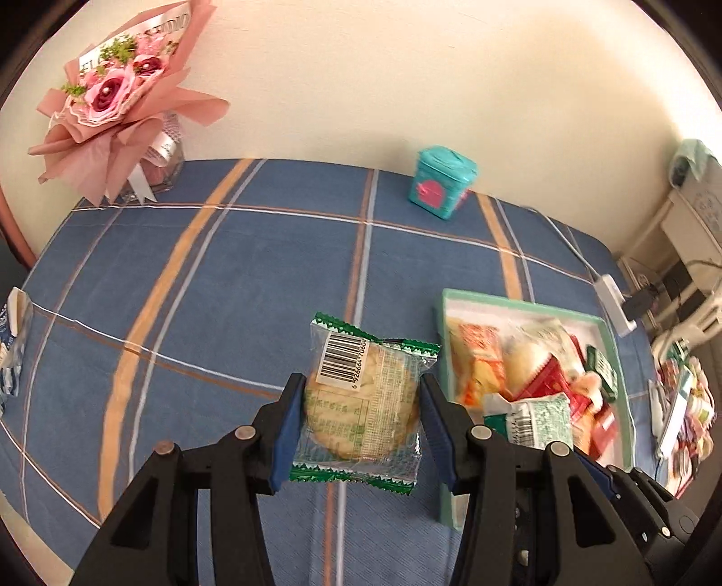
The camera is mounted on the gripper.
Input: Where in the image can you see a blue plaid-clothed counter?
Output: <203, 293>
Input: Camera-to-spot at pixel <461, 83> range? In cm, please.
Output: Roughly 29.5cm
